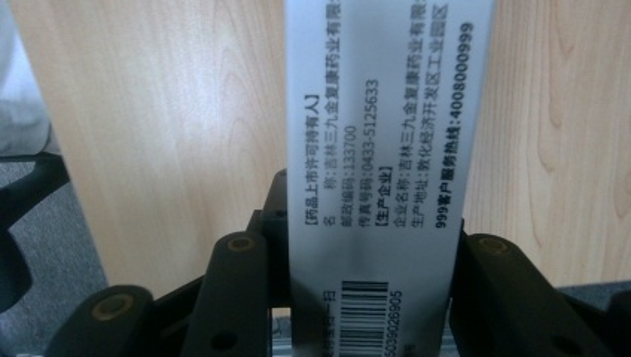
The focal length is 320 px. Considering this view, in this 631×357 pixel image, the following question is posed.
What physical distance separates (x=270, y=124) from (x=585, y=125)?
228 millimetres

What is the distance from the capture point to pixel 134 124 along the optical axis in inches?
8.65

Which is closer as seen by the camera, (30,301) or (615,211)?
(615,211)

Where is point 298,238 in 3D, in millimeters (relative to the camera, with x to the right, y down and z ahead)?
(-4, 13, 69)

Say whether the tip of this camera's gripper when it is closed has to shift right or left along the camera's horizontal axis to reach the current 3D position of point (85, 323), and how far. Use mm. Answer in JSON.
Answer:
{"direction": "left", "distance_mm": 47}

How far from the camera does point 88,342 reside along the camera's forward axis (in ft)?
0.165

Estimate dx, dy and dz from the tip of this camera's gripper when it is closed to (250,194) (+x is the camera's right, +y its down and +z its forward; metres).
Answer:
(-0.056, 0.005, 0.128)

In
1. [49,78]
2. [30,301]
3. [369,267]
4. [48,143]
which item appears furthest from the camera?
[30,301]

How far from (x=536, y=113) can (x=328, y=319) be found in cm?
23.2

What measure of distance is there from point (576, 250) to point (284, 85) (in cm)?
27.4

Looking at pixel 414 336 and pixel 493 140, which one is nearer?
pixel 414 336

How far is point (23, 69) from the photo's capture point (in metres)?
0.236

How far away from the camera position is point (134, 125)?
220mm

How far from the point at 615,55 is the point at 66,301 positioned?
132.9cm

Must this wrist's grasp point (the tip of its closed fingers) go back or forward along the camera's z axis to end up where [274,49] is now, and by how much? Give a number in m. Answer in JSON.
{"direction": "forward", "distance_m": 0.096}

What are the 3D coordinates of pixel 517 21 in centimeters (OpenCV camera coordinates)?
(13.2, -10.2, 20.9)

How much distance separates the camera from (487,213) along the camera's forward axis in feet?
0.834

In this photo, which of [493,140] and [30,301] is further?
[30,301]

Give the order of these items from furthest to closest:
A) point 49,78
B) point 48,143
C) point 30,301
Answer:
point 30,301, point 48,143, point 49,78

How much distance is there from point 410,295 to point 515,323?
0.022 meters

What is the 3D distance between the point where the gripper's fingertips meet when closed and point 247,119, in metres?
0.131

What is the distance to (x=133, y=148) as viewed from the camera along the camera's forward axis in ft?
0.738

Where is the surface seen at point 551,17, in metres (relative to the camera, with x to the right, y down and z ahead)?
(0.154, -0.105, 0.209)

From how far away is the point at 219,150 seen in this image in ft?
0.750

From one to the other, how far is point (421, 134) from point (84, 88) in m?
0.234

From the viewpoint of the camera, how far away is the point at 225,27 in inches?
8.00

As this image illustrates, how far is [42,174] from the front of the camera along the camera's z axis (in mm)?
413
